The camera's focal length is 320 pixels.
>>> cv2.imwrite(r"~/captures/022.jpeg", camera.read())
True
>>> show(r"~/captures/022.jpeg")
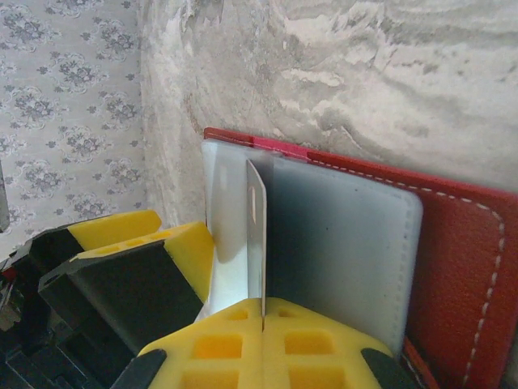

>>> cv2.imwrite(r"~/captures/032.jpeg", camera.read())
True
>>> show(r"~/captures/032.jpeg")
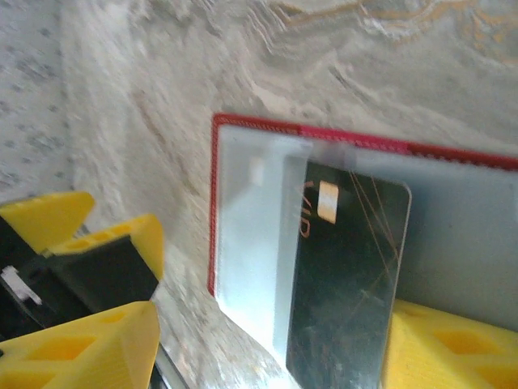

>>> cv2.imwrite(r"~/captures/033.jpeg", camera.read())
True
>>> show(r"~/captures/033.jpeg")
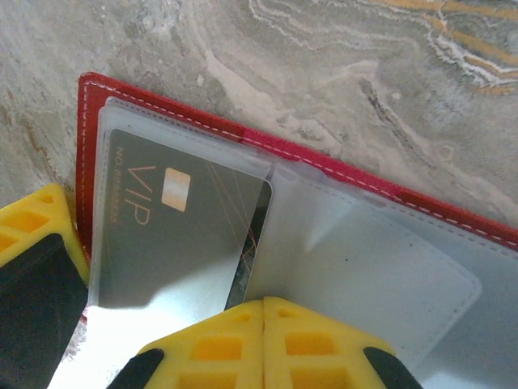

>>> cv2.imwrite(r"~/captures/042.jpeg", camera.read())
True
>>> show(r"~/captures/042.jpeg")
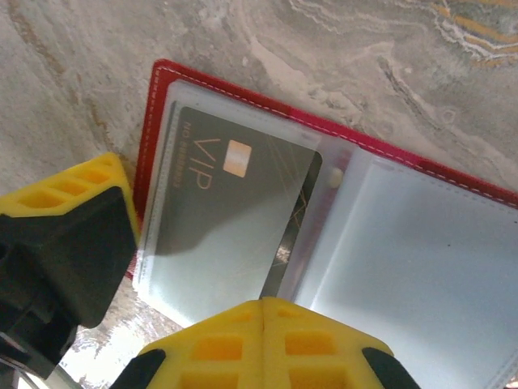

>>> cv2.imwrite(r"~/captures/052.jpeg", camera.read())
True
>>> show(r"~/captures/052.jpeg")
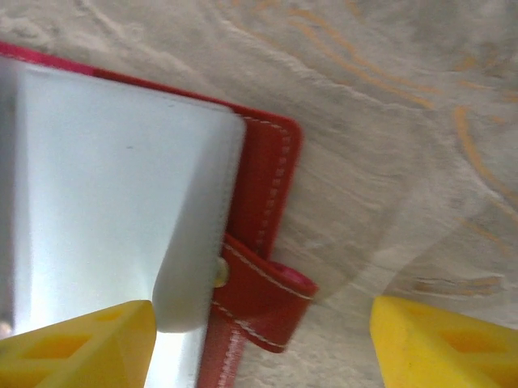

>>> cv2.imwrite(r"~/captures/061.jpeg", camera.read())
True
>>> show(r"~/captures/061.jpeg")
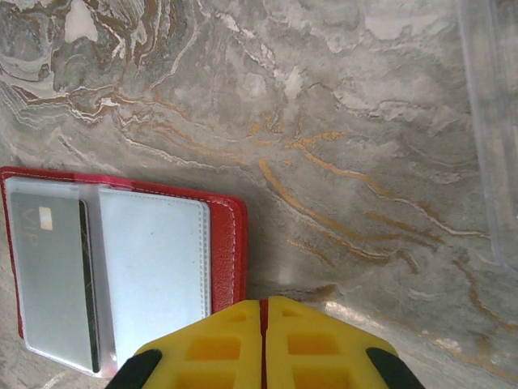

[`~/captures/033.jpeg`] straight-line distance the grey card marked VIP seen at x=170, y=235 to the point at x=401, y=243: 7.1 centimetres
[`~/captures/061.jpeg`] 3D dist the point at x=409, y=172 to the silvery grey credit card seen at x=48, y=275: 16.7 centimetres
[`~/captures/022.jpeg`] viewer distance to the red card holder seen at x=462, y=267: 5.8 centimetres
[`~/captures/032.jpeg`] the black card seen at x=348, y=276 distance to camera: 9.2 centimetres
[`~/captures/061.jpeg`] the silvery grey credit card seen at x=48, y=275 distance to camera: 15.4 centimetres
